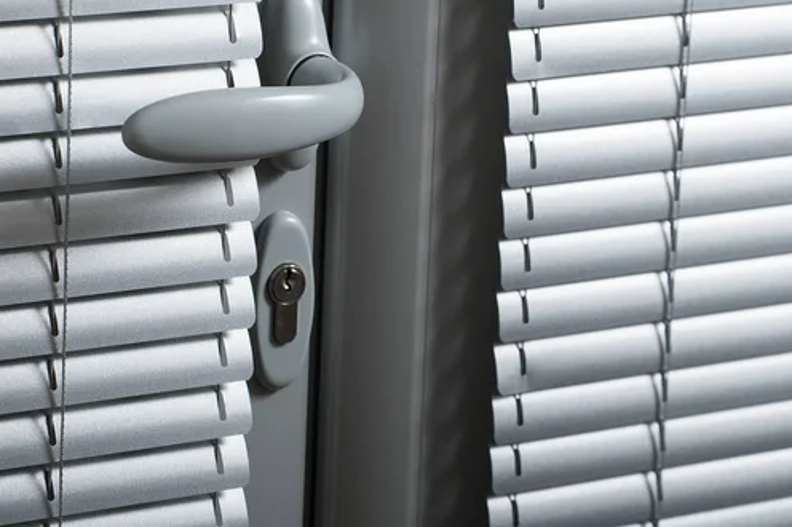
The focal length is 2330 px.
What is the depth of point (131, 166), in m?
0.949
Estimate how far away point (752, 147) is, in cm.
106.8
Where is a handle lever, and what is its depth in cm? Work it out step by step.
Pixel: (267, 109)
Edge pixels: (146, 157), (334, 58)
Size in pixels = √((334 - 146)² + (157 - 58)²) = 212 px
True size ≈ 8.5 cm
Depth = focal length × true size / size in pixels = 2330 × 8.5 / 212 = 93.4 cm
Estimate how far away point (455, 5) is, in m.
1.017
